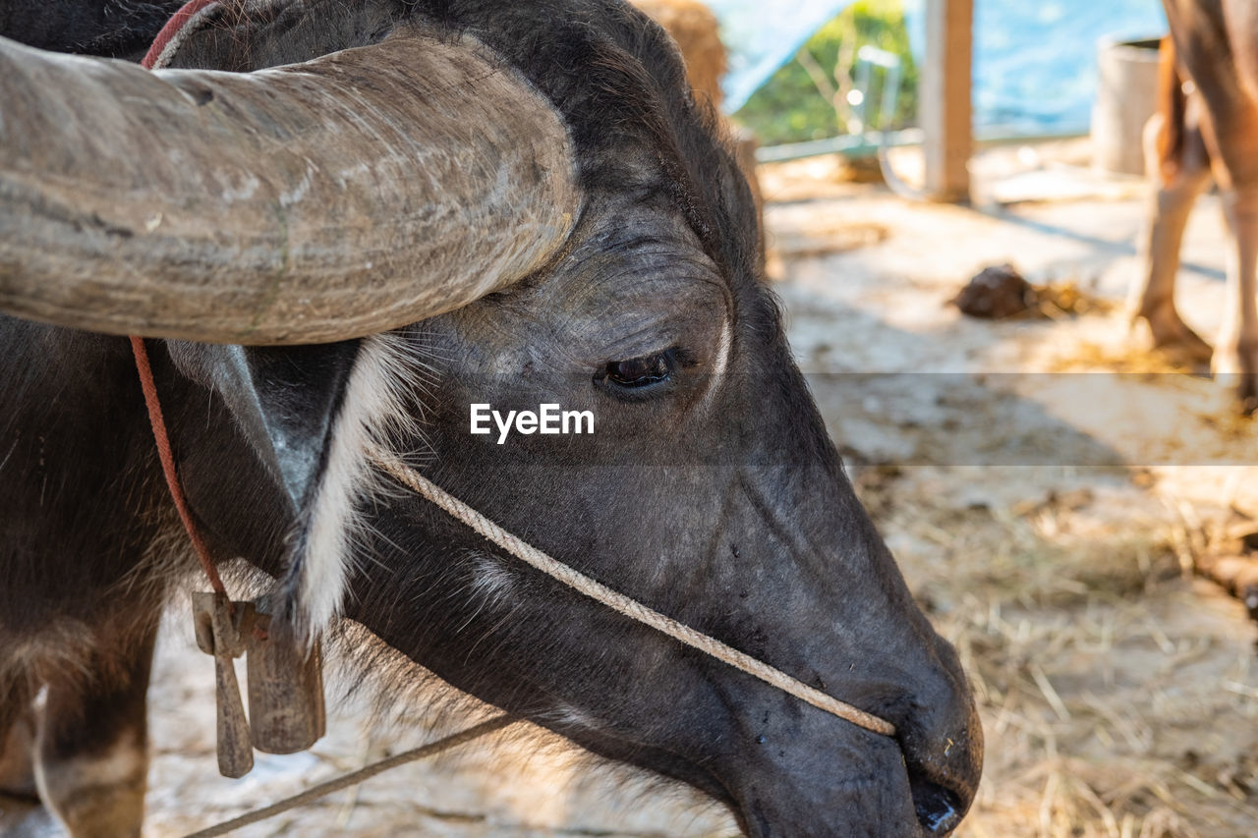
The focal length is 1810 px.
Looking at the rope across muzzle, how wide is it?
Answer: 0.01 m
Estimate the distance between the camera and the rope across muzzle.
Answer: 1.22 m
